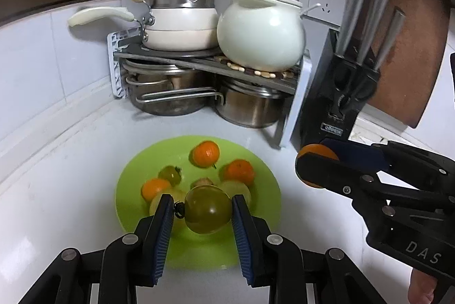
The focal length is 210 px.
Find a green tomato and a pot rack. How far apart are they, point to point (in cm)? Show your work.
Green tomato: pixel (207, 207), depth ~ 10.5 cm
Pot rack: pixel (119, 40), depth ~ 39.2 cm
Difference in the image plane ~ 32.0 cm
Depth difference = 39.2 - 10.5 = 28.7 cm
Distance = sqrt(difference in the image plane**2 + depth difference**2) = sqrt(32.0**2 + 28.7**2) = 43.0 cm
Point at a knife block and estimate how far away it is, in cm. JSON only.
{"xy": [323, 120], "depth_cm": 31.8}
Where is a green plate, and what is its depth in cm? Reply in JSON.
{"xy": [190, 250], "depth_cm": 20.9}
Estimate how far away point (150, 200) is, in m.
0.247
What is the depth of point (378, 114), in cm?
39.9
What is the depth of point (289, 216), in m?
0.261
